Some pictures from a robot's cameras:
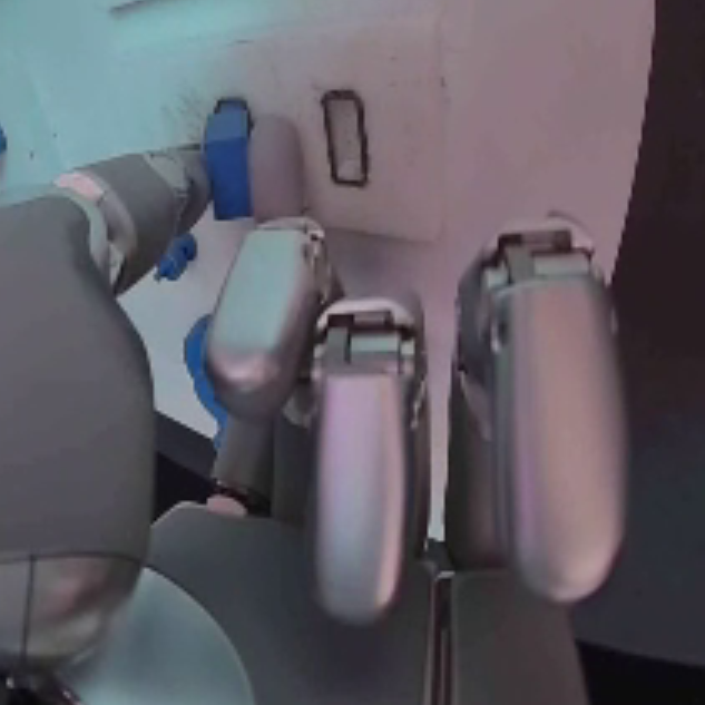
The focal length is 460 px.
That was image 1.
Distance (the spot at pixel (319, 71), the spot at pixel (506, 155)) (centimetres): 5.2
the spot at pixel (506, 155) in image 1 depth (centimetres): 11.7
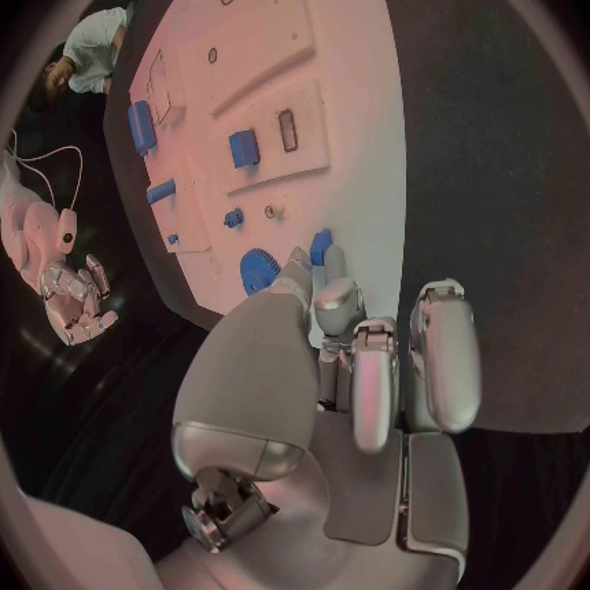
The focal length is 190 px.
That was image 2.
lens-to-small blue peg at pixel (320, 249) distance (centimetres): 13.5
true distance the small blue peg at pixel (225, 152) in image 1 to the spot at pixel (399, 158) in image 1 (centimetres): 4.9
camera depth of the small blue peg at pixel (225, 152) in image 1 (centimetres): 12.1
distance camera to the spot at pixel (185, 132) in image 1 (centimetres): 13.9
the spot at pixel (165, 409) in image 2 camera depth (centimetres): 74.4
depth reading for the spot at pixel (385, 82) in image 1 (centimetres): 10.8
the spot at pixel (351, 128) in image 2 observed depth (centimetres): 10.0
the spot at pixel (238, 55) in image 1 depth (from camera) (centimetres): 11.4
